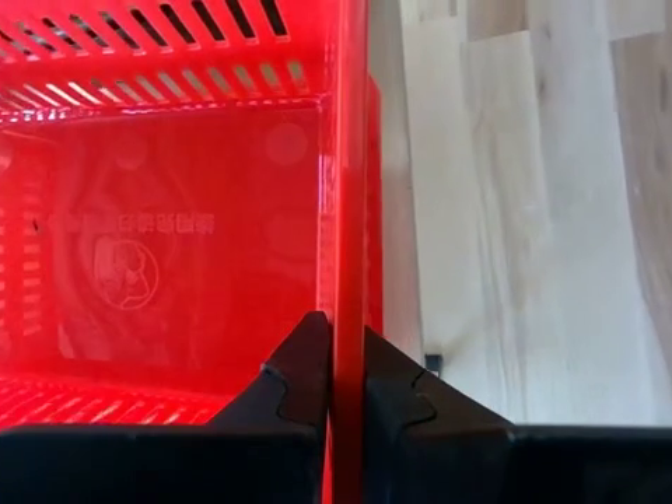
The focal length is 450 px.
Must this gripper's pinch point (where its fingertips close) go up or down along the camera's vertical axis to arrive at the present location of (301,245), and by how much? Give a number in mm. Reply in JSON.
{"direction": "up", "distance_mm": 23}

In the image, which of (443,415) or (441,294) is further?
(441,294)

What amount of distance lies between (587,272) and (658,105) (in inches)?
4.36

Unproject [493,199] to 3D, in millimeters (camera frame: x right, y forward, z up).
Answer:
(105, 315, 35)

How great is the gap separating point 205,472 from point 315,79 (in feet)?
0.542

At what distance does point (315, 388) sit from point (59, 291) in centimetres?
19.5

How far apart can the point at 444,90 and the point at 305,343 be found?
0.290 m

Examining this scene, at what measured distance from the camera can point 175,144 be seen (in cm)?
19.8

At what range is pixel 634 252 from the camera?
0.961 feet

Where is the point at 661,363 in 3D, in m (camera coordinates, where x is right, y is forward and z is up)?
(0.192, 0.285, -0.066)

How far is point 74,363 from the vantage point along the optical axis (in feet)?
0.690

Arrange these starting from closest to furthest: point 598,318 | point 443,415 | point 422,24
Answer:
point 443,415, point 598,318, point 422,24

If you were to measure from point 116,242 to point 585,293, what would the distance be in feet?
0.908

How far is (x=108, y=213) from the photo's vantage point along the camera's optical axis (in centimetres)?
20.5

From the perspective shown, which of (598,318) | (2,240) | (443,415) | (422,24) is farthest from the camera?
(422,24)

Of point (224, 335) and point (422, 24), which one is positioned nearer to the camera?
point (224, 335)

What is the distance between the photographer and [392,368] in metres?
0.076

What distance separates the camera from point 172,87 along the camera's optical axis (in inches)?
7.31

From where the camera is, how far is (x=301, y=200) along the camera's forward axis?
7.51 inches

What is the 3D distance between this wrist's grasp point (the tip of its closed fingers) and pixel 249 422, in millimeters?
53

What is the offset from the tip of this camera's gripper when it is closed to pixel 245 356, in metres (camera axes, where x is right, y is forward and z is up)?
(-0.040, 0.085, -0.026)

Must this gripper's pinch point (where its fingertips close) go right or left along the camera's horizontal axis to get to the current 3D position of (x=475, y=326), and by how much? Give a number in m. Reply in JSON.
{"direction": "right", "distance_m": 0.092}

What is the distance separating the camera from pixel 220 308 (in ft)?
0.647

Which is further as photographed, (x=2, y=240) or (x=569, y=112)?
(x=569, y=112)

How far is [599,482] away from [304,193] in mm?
162

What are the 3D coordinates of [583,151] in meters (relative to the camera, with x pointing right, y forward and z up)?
(0.157, 0.304, 0.064)

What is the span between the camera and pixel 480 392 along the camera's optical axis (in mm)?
307
